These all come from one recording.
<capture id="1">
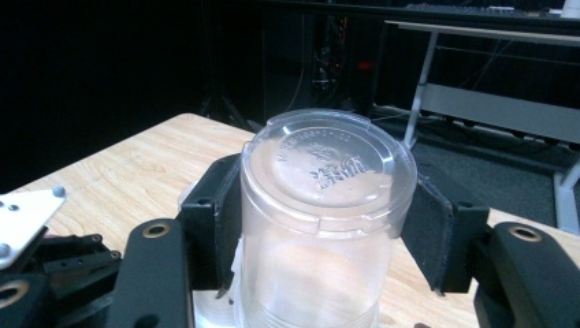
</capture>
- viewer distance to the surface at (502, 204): 4.5 feet
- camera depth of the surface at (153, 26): 3.8 feet
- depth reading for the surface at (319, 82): 6.1 feet
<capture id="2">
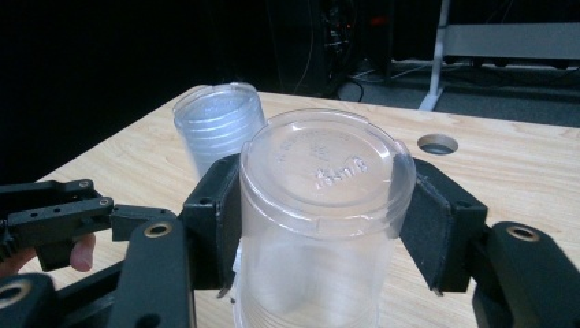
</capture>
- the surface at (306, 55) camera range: 5.4 feet
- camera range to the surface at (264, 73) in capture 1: 5.7 feet
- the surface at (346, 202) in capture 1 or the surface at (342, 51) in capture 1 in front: the surface at (346, 202) in capture 1
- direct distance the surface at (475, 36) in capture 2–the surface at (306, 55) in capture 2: 2.7 feet
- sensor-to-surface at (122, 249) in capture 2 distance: 1.1 feet
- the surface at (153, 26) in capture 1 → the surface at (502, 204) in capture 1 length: 5.5 feet
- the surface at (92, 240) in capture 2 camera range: 0.6 feet
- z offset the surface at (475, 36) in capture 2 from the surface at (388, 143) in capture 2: 4.3 feet
